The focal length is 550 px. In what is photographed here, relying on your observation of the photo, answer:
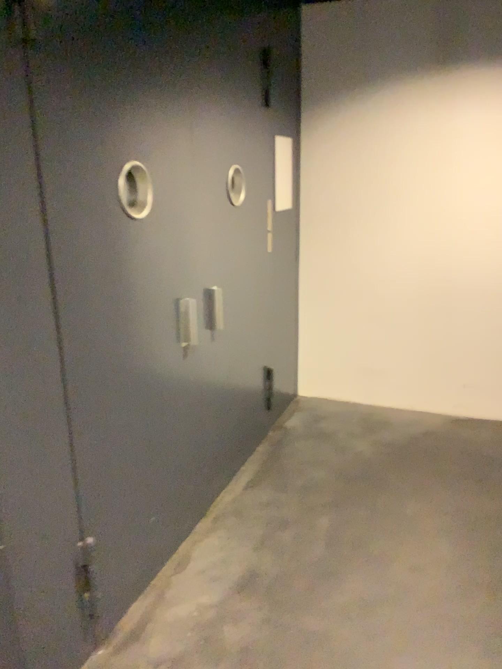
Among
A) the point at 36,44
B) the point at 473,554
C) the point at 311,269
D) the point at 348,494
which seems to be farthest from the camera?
the point at 311,269

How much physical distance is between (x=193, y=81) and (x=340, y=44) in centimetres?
158

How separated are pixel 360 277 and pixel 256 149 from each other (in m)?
1.22

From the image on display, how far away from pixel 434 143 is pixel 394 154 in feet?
0.77

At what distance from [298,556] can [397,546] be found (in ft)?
1.46

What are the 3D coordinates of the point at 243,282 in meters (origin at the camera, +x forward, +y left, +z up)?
(2.94, 0.04, 0.24)

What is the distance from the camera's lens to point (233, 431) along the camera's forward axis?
2963 millimetres

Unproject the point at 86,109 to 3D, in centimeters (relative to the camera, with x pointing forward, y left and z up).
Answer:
(164, 49, 65)

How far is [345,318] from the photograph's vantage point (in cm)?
385

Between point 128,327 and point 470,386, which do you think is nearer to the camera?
point 128,327

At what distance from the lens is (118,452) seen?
1957mm

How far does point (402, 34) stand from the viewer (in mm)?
3268

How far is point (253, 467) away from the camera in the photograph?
10.1 feet

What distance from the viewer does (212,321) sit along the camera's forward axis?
8.44ft

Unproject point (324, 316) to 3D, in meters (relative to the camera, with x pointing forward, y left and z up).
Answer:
(3.88, -0.52, 0.08)

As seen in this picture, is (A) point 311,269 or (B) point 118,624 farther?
(A) point 311,269

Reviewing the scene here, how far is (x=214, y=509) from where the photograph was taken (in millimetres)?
2709

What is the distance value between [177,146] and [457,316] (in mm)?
2228

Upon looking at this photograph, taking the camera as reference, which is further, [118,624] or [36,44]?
[118,624]

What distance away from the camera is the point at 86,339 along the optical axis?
5.73 feet

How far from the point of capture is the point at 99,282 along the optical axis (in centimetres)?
178

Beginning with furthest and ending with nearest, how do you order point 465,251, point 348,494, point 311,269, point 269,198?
point 311,269 > point 465,251 > point 269,198 > point 348,494

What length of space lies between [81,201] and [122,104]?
392mm
